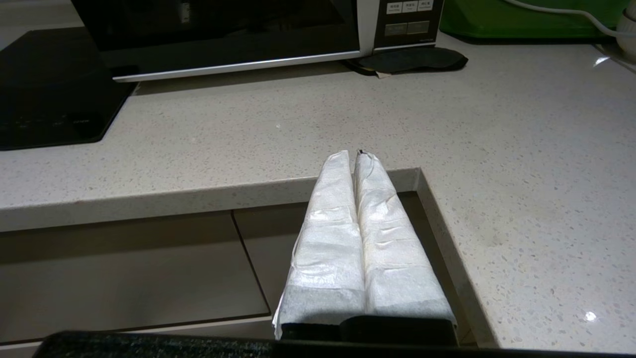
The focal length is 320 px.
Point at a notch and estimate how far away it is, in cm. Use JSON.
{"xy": [422, 179], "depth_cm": 31.9}
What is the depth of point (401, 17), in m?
0.432
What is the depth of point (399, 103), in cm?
41.0
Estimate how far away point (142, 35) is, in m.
0.408
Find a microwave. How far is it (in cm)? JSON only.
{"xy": [223, 35], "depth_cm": 41.5}
